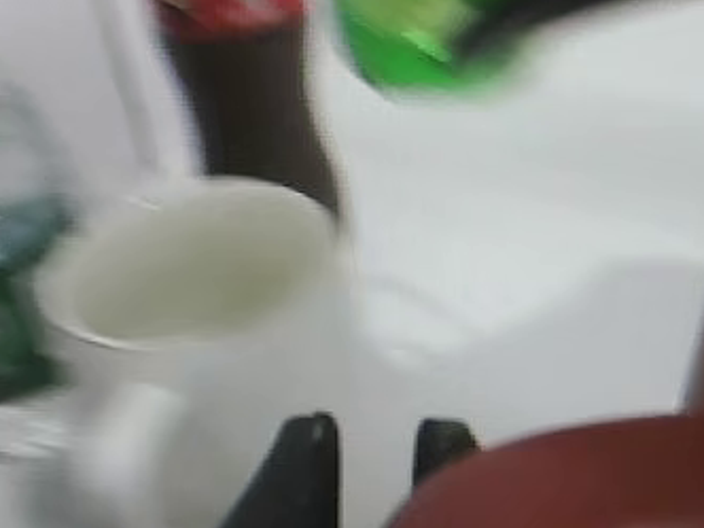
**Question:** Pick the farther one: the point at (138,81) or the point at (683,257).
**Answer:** the point at (138,81)

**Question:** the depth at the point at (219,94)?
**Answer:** 37.9 centimeters

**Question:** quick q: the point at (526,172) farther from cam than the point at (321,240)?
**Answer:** yes

